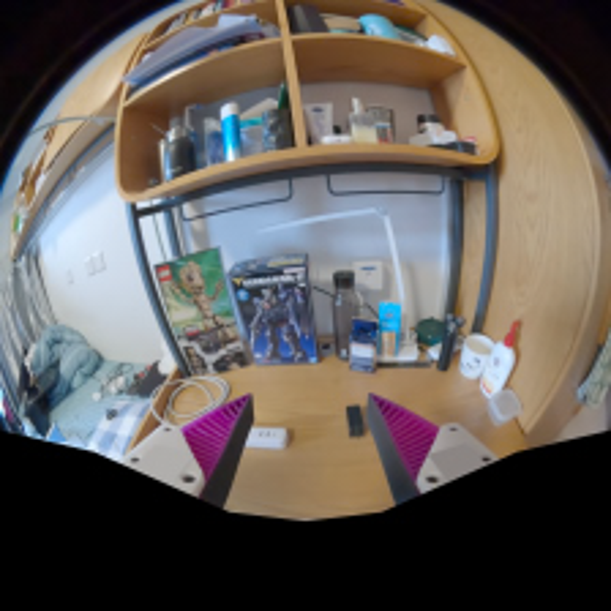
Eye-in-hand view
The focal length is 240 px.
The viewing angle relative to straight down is 63 deg.
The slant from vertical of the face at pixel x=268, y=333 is 4 deg.
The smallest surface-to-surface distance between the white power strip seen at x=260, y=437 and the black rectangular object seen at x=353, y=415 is 13cm.
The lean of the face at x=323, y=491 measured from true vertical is 90 deg.
